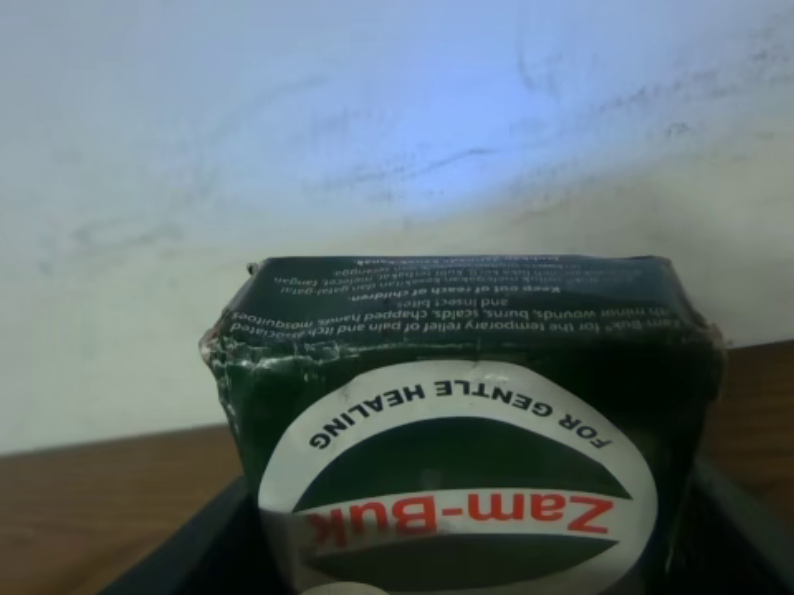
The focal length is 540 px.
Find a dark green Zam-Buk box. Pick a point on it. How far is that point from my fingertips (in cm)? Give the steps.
Where the fingertips would meet: pixel (450, 492), depth: about 9.5 cm
Dark green Zam-Buk box: pixel (468, 394), depth: about 6.4 cm
Ahead = object depth - fingertip depth = 6.4 - 9.5 = -3.1 cm
Right of the fingertips: about 0.2 cm
Down from the fingertips: about -2.3 cm
Total distance = sqrt(ahead^2 + right^2 + down^2) = sqrt((-3.1)^2 + 0.2^2 + (-2.3)^2) = 3.9 cm
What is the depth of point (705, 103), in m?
0.173
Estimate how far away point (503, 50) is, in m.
0.168
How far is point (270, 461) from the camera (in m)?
0.069
